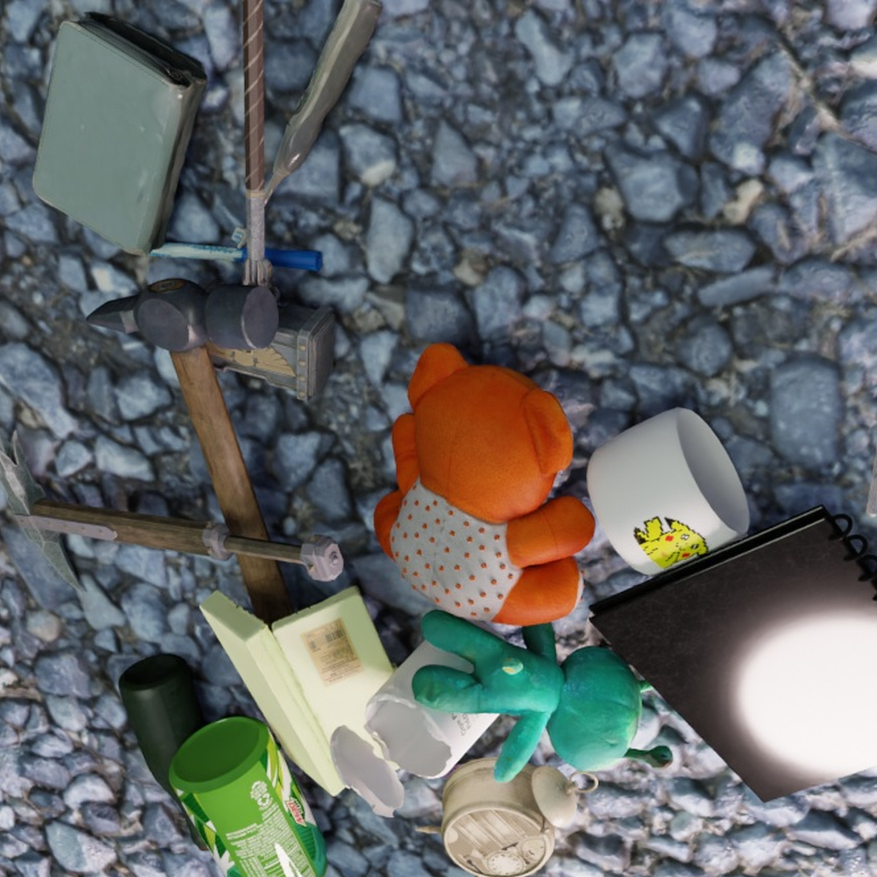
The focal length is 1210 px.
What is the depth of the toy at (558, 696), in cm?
81.9
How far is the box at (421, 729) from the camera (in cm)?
84.4
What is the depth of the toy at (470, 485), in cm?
79.1
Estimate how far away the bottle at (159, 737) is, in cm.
98.7
